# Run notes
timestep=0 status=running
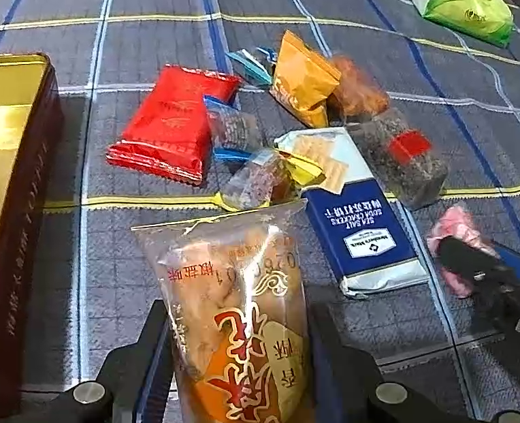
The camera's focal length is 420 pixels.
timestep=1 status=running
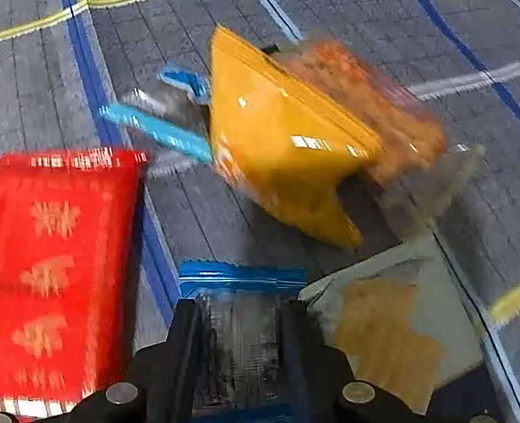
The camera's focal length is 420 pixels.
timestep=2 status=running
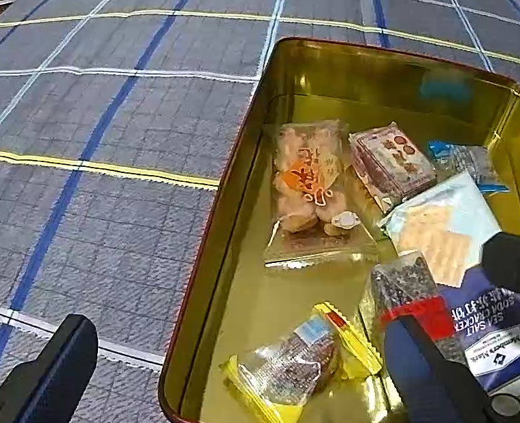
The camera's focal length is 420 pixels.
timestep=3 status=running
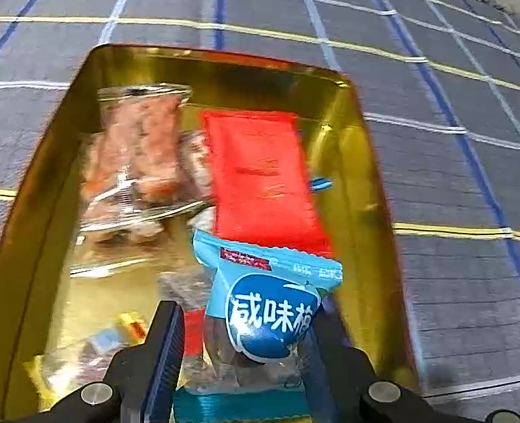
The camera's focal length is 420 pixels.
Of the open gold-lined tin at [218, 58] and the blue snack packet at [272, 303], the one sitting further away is the open gold-lined tin.
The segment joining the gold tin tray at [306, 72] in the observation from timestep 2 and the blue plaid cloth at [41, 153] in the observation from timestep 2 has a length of 19.5 cm.
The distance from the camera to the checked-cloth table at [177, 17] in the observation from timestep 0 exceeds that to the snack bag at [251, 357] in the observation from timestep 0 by 26.7 cm.
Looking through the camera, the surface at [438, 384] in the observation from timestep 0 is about 20.6 cm away.
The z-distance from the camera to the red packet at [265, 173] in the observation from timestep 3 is 21.6 cm.
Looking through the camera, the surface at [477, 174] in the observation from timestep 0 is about 31.0 cm away.
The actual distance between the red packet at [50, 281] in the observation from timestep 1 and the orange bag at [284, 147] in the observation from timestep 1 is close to 8.4 cm.
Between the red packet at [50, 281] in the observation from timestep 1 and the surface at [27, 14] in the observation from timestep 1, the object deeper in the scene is the surface at [27, 14] in the observation from timestep 1.
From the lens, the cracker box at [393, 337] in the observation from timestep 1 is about 12.0 cm away.
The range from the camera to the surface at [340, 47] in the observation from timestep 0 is 37.9 cm.
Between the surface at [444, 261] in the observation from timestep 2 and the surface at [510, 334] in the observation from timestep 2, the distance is 4.9 cm.
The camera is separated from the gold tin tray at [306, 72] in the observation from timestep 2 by 27.6 cm.
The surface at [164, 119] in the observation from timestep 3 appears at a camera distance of 22.2 cm.
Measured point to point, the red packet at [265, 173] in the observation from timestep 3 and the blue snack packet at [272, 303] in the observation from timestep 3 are 11.9 cm apart.
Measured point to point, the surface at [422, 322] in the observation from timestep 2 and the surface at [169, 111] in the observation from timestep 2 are 22.0 cm apart.
